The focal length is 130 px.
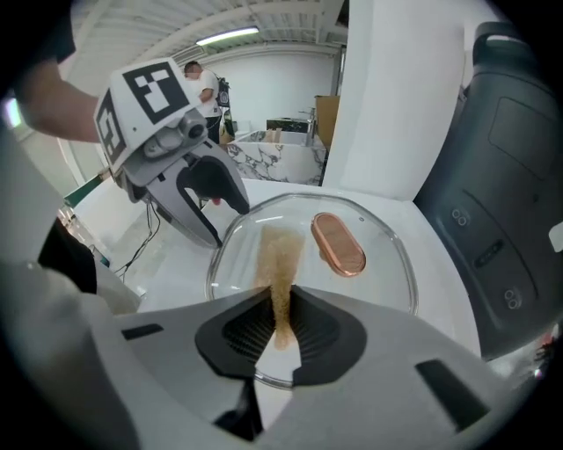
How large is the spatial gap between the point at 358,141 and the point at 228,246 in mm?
324

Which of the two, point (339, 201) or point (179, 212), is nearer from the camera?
point (179, 212)

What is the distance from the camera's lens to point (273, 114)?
123.81 inches

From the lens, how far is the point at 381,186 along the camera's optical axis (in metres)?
0.29

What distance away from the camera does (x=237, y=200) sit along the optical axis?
18.6 cm

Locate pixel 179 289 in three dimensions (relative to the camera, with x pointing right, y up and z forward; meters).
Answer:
(-0.144, -0.096, 0.140)

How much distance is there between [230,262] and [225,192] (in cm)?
10.4

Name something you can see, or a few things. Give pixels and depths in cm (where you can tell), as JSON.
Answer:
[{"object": "copper-coloured handle", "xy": [339, 243], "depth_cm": 12.0}, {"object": "round glass pot lid", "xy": [377, 237]}, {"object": "dark bin-like appliance", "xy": [506, 175]}, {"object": "thin tan scrubbing cloth", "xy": [279, 272]}]

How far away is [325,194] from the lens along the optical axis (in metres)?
0.28

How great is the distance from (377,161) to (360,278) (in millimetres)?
256

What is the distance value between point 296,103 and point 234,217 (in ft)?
13.45

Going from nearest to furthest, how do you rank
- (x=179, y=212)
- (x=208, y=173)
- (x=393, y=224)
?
(x=179, y=212), (x=208, y=173), (x=393, y=224)

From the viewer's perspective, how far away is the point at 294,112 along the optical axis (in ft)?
9.98

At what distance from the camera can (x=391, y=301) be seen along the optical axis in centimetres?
14.5

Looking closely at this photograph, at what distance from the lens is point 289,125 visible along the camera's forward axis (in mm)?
1197

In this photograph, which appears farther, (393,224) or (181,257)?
(393,224)

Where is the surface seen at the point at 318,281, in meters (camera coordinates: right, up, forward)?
(0.054, -0.097, 0.191)

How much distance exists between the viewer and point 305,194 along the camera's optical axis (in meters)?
0.28
